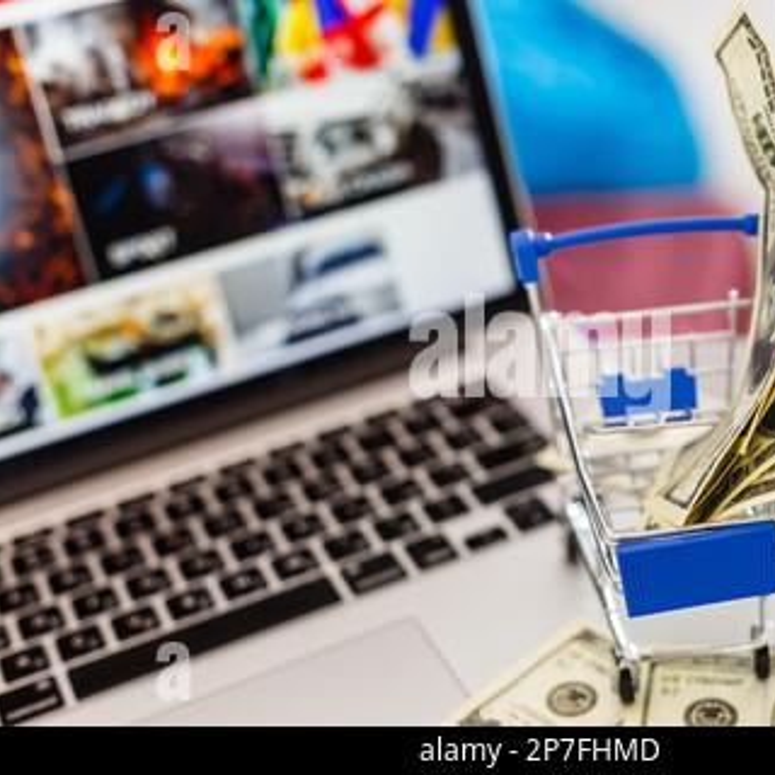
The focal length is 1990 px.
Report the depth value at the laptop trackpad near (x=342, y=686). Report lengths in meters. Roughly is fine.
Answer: 0.57 meters
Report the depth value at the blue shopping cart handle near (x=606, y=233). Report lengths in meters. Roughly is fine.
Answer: 0.55 meters
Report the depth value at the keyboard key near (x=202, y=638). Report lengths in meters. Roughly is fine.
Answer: 0.59 meters
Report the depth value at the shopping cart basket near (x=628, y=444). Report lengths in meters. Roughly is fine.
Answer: 0.58 meters
